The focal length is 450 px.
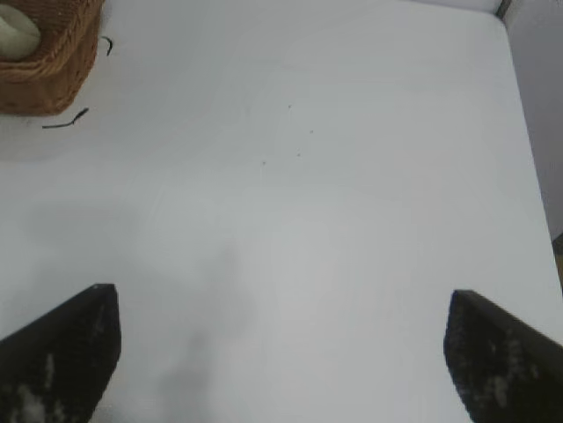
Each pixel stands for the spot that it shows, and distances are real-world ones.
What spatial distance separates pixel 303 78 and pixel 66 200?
0.283 m

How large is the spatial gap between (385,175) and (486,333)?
352 millimetres

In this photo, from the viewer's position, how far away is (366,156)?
45.9cm

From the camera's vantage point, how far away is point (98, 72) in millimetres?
498

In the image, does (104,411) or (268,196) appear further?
(268,196)

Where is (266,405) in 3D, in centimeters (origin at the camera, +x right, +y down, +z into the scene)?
(-1.2, 14.3, 31.7)

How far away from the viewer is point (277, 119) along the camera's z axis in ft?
1.580

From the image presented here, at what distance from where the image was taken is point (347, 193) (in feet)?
1.411

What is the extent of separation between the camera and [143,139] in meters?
0.450

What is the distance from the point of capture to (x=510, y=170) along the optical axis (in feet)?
1.509

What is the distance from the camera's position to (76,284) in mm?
359

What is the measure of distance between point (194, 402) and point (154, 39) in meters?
0.410

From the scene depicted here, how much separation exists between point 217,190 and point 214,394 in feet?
0.585

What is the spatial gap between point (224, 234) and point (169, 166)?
9.4cm

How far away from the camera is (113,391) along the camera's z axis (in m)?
0.316

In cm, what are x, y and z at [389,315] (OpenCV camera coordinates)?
(8.4, 9.1, 36.2)

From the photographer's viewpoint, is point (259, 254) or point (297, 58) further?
point (297, 58)

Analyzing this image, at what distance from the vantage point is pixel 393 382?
333 millimetres

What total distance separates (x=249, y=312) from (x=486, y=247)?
0.718 feet

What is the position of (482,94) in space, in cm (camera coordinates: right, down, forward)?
(22.8, -12.3, 52.3)
